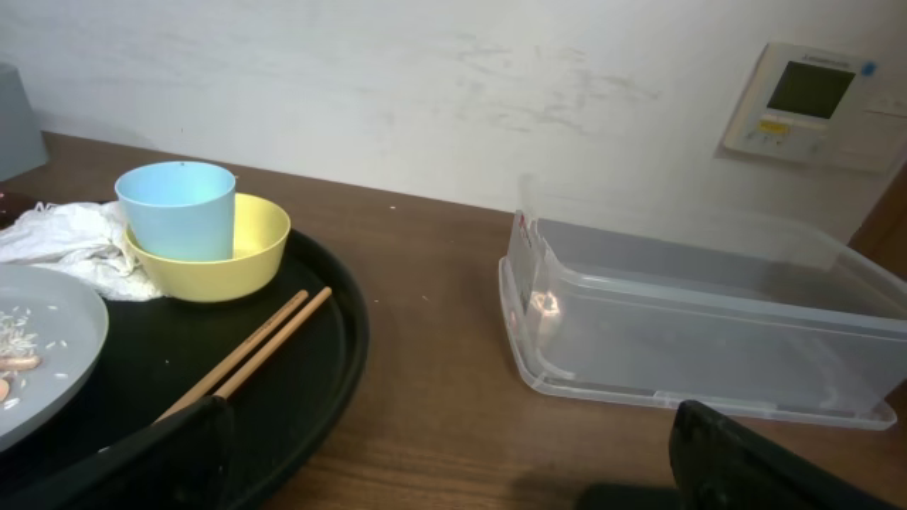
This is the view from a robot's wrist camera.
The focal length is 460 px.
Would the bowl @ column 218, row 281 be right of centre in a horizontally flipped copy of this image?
yes
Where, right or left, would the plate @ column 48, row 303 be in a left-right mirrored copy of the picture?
right
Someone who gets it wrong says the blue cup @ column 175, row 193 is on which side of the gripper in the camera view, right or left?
right
